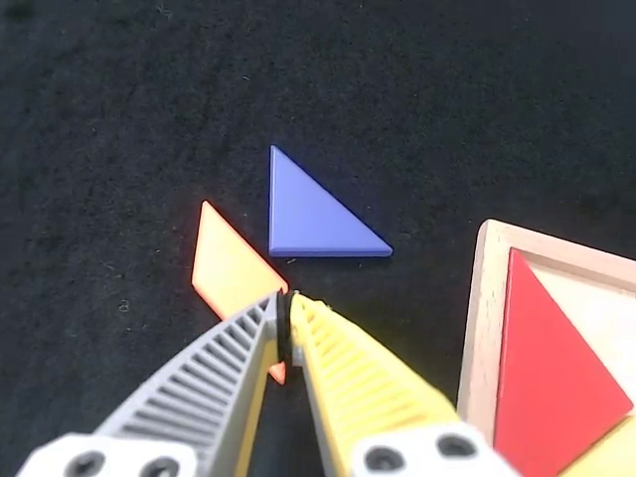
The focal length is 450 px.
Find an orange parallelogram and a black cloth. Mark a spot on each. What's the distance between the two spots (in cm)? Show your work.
Orange parallelogram: at (227, 260), depth ≈ 17.5 cm
Black cloth: at (100, 99), depth ≈ 21.0 cm
Gap across the image ≈ 9.7 cm
Depth gap = 21.0 − 17.5 = 3.5 cm
Distance = √(gap across the image² + depth gap²) = √(9.7² + 3.5²) = 10.3 cm
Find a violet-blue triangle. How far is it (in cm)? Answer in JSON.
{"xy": [313, 213], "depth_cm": 18.7}
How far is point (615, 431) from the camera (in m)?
0.160
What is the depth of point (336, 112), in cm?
21.4
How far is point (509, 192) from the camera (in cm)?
20.2
